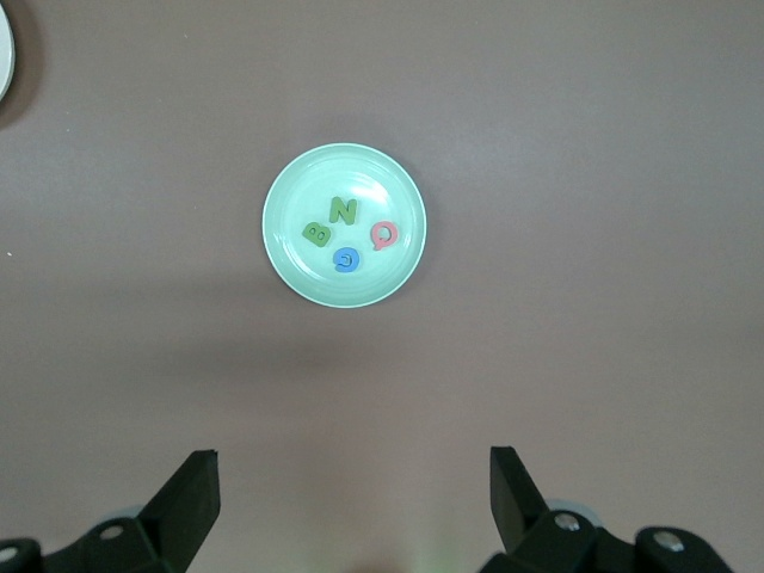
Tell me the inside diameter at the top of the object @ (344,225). 19 cm.
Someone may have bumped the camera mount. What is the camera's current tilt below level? 81°.
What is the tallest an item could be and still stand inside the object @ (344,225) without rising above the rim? 2 cm.
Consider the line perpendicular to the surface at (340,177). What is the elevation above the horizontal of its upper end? 88°.
